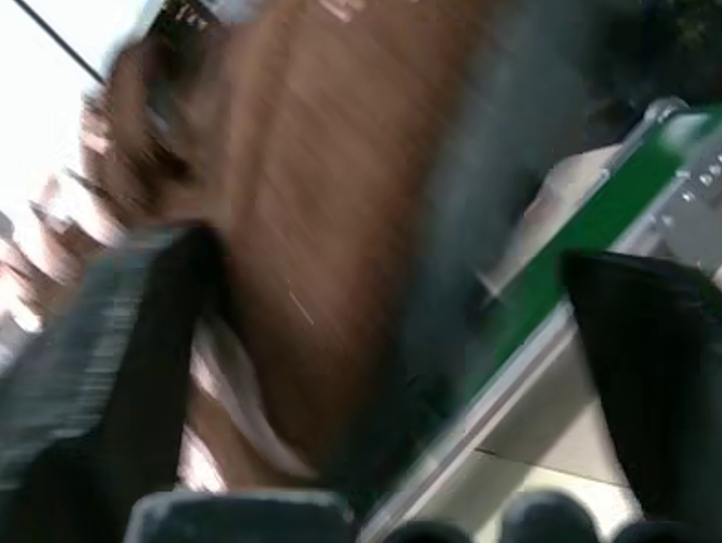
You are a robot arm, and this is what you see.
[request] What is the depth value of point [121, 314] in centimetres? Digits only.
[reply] 7.4
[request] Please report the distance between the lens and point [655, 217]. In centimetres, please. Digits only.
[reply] 48.4
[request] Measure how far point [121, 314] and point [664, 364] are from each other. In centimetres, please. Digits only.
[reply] 5.9
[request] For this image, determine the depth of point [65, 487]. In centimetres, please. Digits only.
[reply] 7.0
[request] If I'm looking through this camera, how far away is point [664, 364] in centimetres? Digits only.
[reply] 8.1
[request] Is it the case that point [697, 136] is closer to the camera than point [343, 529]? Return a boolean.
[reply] False
